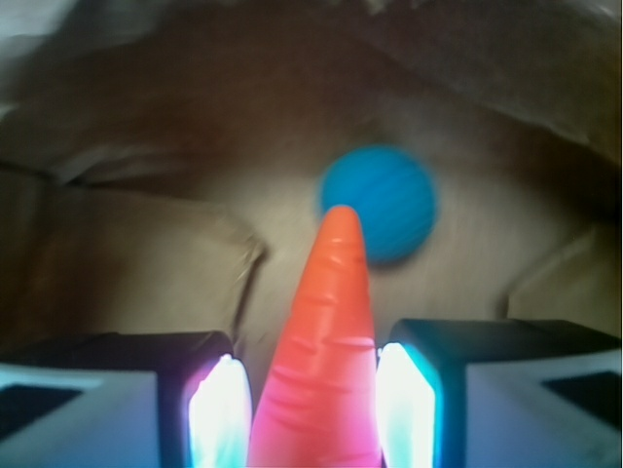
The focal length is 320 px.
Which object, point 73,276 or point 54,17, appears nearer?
point 54,17

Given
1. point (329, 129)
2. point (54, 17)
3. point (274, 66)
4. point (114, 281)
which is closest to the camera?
point (54, 17)

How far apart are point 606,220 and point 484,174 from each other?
0.159 feet

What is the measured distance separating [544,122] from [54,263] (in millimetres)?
191

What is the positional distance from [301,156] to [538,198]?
93mm

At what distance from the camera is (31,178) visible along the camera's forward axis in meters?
0.12

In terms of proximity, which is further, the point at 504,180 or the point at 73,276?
the point at 73,276

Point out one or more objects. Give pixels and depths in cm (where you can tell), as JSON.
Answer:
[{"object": "blue ball", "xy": [380, 204], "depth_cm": 11.2}, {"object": "carrot", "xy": [326, 332]}]

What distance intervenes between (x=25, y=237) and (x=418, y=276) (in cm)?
15.8

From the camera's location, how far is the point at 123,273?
0.14 metres

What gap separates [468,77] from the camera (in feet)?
0.25

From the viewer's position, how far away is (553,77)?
64 mm

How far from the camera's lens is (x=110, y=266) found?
14.1 cm

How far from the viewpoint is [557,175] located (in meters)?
0.11

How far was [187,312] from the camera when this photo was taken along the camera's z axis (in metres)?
0.13

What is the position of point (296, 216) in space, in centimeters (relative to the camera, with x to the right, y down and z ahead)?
(0.0, -0.9, 13.3)

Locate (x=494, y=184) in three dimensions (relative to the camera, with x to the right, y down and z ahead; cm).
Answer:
(7.6, -2.1, 12.0)

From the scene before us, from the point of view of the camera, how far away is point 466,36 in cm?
6.5
